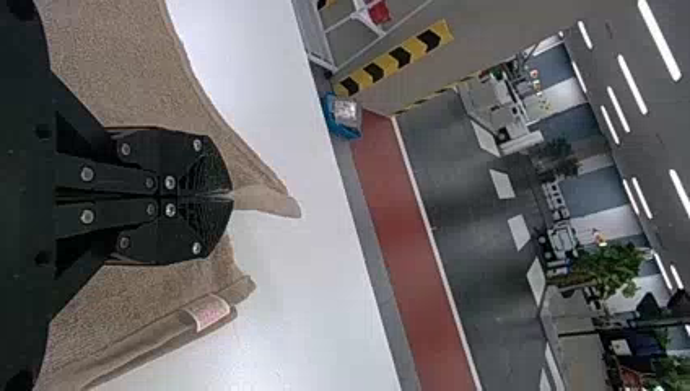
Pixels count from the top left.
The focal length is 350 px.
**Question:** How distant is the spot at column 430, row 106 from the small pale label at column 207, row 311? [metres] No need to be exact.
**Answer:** 4.4 m

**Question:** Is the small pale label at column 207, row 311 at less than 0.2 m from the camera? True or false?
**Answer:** false

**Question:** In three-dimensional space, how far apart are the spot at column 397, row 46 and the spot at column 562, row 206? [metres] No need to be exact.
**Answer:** 12.2 m

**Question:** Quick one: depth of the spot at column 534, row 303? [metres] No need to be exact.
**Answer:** 5.4 m

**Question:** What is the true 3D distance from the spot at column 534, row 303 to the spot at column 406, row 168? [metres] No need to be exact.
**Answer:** 3.8 m

